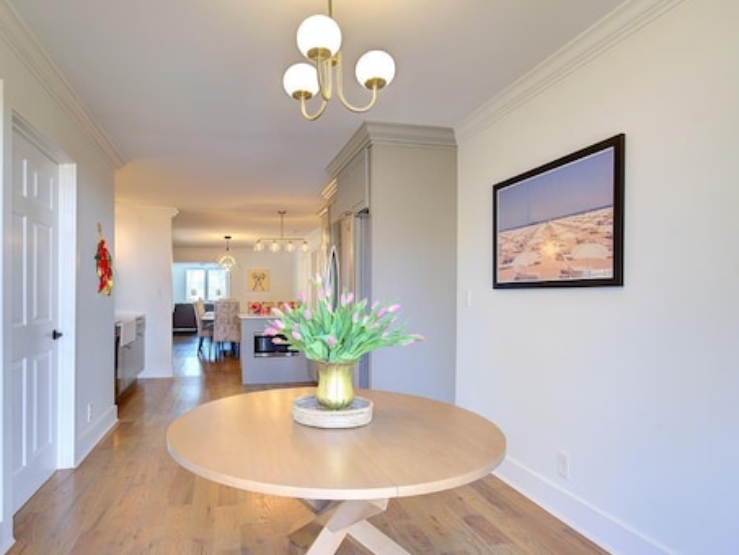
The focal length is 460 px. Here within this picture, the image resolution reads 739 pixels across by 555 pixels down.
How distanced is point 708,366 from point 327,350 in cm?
136

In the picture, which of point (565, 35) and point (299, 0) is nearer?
point (299, 0)

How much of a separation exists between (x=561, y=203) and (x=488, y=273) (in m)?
0.74

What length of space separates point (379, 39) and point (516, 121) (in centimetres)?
102

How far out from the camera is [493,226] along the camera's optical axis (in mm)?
2952

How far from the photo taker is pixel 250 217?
23.7 feet

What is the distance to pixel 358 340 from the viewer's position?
4.64 ft

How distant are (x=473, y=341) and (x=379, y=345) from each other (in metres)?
1.89

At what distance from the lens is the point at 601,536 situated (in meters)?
2.13

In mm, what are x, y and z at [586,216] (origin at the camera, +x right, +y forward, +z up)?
(971, 2260, 272)

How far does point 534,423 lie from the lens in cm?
260

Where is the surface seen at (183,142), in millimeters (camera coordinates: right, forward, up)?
(-1449, 3477, 1036)

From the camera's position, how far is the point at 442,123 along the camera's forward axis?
3322 millimetres

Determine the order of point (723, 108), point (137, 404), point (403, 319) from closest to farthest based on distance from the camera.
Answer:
point (723, 108) < point (403, 319) < point (137, 404)

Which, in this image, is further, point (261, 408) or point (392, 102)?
point (392, 102)

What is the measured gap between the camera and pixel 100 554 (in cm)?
179

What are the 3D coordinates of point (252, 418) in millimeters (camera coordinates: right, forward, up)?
(-395, 1479, -470)

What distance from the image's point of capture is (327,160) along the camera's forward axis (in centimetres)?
414

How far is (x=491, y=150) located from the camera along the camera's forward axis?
10.0ft

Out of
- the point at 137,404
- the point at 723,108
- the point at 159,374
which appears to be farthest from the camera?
the point at 159,374

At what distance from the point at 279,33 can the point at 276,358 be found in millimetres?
4293

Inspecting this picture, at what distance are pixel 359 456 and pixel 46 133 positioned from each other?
93.6 inches

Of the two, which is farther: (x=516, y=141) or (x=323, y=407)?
(x=516, y=141)
